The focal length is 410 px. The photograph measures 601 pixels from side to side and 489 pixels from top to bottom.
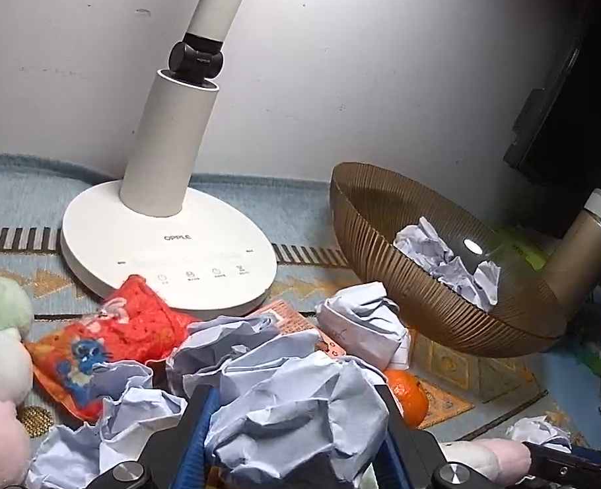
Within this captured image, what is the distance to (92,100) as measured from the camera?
0.287m

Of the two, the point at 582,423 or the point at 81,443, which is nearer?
the point at 81,443

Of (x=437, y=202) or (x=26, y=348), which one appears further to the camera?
(x=437, y=202)

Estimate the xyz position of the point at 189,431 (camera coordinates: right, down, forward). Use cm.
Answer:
(-2.7, 4.5, 8.8)

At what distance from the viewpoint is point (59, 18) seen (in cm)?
23.4

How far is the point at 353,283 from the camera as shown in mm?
358

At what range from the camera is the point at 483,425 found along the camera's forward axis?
0.262 m

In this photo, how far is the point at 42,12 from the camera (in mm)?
224

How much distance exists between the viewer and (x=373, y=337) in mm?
238

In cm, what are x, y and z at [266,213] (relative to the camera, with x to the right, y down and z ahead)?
(-3.4, -3.1, 40.2)

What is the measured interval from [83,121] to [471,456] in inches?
14.01

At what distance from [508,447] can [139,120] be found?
1.174ft

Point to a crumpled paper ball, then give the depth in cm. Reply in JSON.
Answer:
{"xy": [300, 438], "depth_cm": 8.5}

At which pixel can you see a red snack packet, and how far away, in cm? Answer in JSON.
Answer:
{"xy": [109, 345], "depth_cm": 16.4}

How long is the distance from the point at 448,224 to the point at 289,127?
0.743ft

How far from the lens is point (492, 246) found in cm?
45.6

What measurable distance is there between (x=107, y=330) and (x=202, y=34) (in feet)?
0.621

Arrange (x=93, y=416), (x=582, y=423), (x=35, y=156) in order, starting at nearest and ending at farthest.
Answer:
(x=93, y=416), (x=35, y=156), (x=582, y=423)

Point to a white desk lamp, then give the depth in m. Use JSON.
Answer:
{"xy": [168, 253], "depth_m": 0.254}

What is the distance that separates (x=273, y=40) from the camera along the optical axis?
33.0cm
